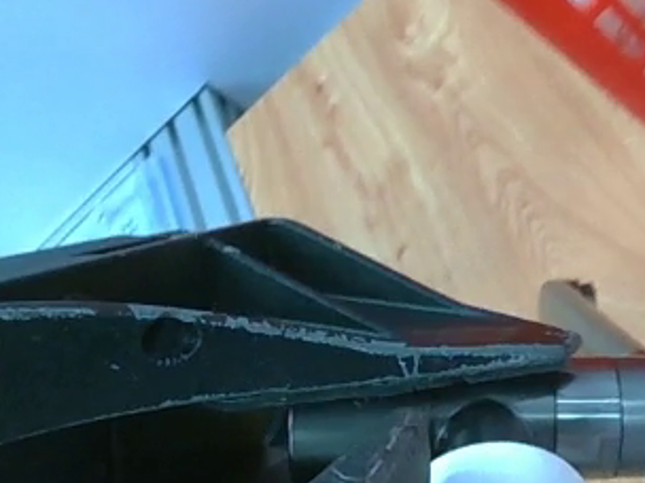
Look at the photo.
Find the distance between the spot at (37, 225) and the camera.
83.9 centimeters
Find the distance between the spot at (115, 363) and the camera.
15.5 centimeters
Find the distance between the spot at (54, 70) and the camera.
74.3 centimeters
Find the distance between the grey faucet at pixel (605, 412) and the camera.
17.8 centimeters
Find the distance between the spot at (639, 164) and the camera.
46.8 centimeters
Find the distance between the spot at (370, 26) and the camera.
67.7 centimeters
